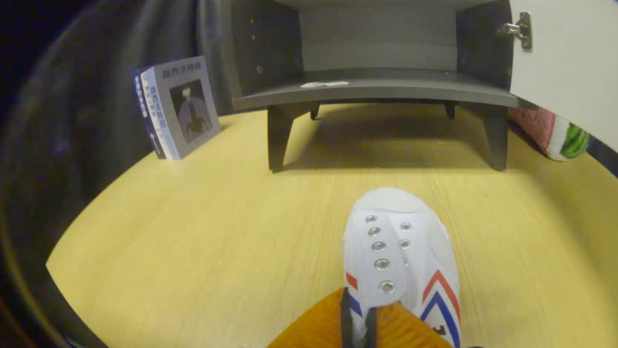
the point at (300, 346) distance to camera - 3.1 inches.
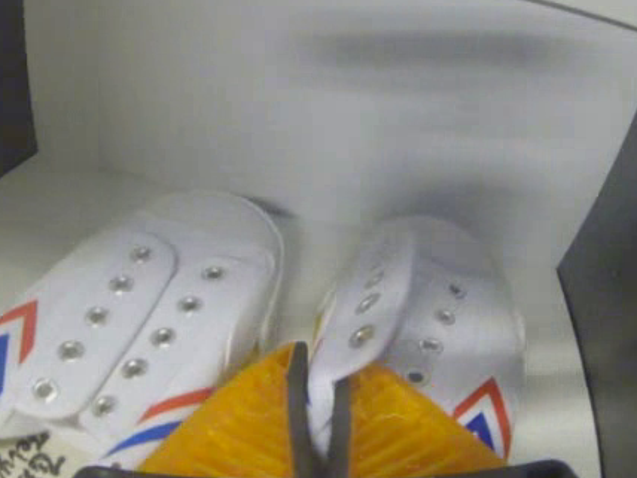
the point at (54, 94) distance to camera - 10.2 inches.
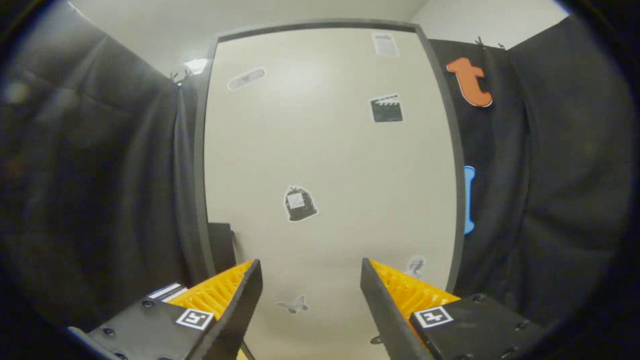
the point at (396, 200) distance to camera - 10.9 inches.
